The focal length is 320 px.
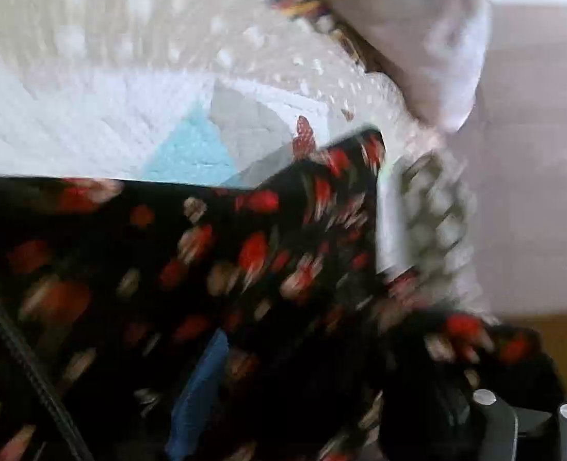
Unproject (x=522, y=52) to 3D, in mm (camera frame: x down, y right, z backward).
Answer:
(-1173, 1466, -1337)

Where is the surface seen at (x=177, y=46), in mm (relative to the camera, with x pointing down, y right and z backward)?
(-96, -58, -139)

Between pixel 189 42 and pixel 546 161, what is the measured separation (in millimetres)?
2120

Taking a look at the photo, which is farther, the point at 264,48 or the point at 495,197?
the point at 495,197

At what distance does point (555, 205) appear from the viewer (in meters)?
1.433

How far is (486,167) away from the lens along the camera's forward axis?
1688 mm

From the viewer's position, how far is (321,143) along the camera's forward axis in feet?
0.811

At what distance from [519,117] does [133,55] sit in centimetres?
213.6

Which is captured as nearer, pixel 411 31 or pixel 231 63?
pixel 231 63

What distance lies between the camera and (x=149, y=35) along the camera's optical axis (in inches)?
4.94

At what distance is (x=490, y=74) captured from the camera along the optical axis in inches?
59.96

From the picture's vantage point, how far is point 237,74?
0.174 m

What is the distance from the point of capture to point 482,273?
72.19 inches

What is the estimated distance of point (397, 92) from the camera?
18.63 inches

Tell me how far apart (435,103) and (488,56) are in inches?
65.95

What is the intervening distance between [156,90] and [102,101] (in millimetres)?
29

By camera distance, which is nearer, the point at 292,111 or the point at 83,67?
the point at 83,67

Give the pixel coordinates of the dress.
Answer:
[237,254]
